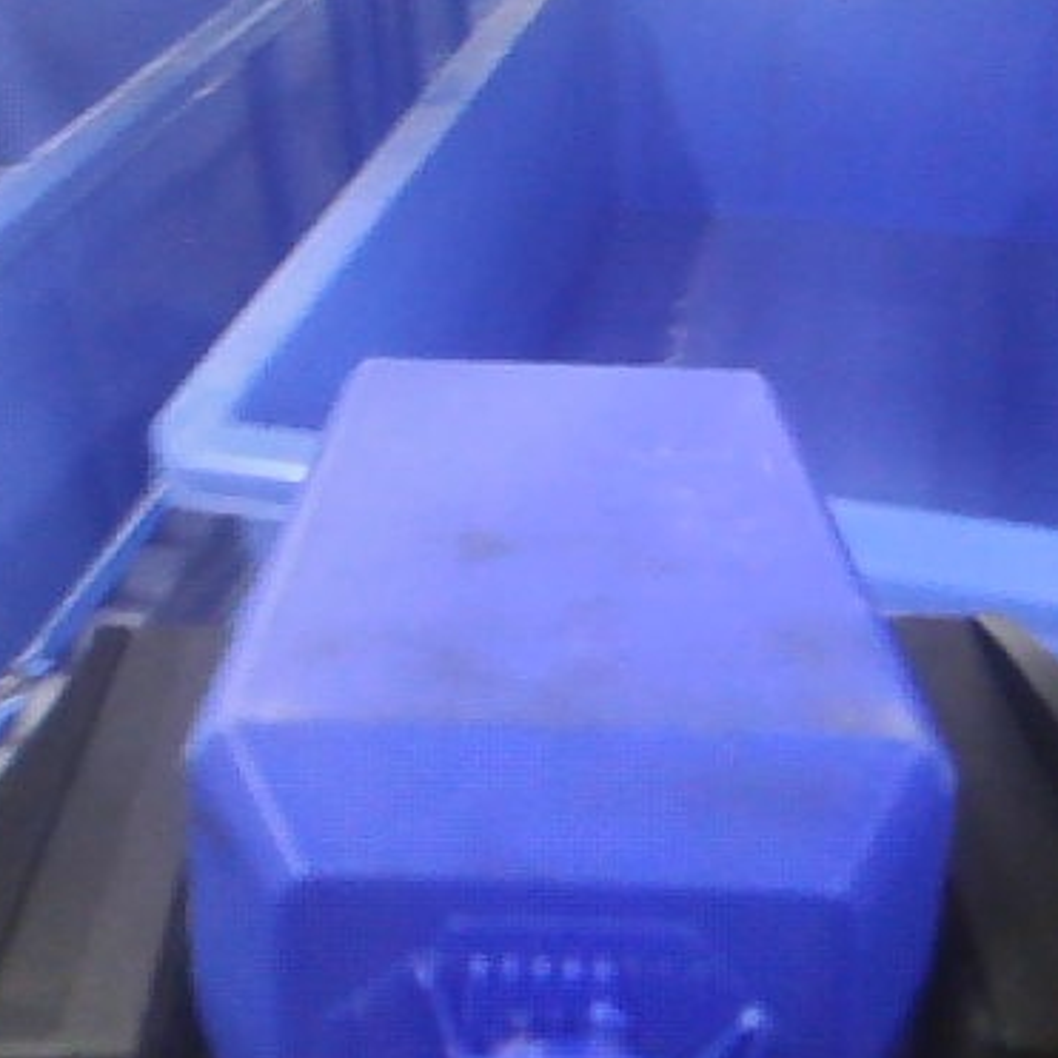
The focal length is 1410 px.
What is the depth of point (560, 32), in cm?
65.0
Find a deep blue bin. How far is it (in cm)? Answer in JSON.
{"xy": [566, 751], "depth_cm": 7.1}
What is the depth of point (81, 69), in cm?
83.8
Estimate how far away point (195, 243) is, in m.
0.612
